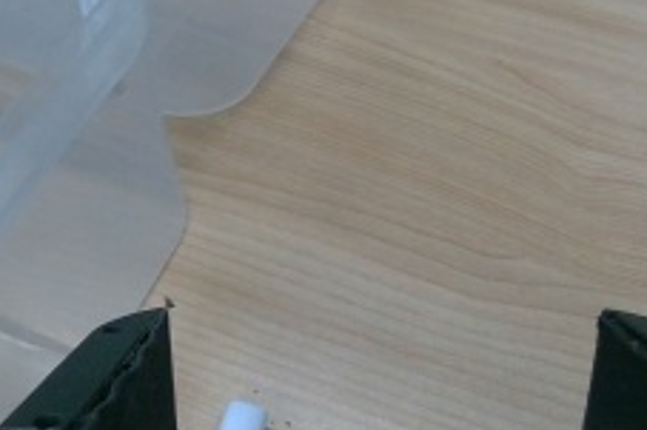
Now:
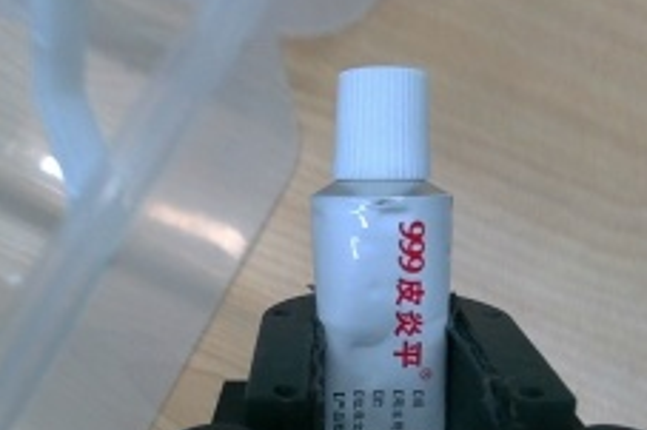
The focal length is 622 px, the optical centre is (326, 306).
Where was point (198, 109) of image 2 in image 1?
[86, 186]
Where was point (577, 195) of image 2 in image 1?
[448, 250]
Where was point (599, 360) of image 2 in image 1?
[484, 398]
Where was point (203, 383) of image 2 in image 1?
out of view
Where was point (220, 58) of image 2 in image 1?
[110, 141]
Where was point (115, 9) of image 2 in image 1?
[6, 100]
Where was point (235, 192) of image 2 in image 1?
[122, 260]
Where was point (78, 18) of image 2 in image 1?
out of view
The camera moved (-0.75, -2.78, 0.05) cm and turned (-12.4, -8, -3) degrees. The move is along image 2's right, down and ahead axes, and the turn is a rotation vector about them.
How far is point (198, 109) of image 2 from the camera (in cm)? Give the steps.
Same point in image 1: (86, 186)
Lens distortion: small
Without the rotation = (86, 186) rotated by (12.4, 8, 3) degrees = (179, 36)
Disparity in y = 36 − 109 = -73 px
Pixels from centre = 36 − 306 = -270 px
Depth = (focal length × move down − pixels from centre × move ahead) / disparity = (622 × (-2.78) − (-270) × 0.05) / (-73) = (-1729.16 − (-13.5)) / (-73) = -1715.66 / (-73) = 23.5 cm
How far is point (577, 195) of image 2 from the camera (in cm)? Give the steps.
Same point in image 1: (448, 250)
Lens distortion: small
Without the rotation = (448, 250) rotated by (12.4, 8, 3) degrees = (556, 114)
Disparity in y = 114 − 195 = -81 px
Pixels from centre = 114 − 306 = -192 px
Depth = (focal length × move down − pixels from centre × move ahead) / disparity = (622 × (-2.78) − (-192) × 0.05) / (-81) = (-1729.16 − (-9.6)) / (-81) = -1719.56 / (-81) = 21.2 cm
